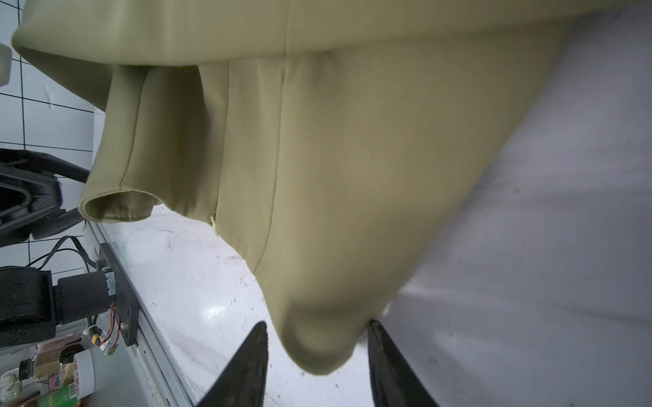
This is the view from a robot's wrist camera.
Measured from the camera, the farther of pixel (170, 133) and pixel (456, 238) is pixel (170, 133).
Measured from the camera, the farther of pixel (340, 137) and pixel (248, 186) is pixel (248, 186).
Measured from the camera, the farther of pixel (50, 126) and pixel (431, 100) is pixel (50, 126).
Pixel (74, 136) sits 49.7 centimeters from the camera.
